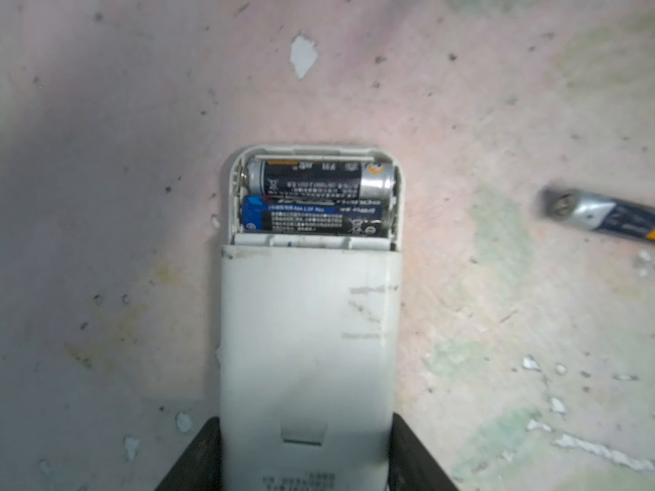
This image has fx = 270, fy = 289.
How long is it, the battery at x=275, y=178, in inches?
About 1.8 in

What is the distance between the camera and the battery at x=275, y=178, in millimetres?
About 84 mm

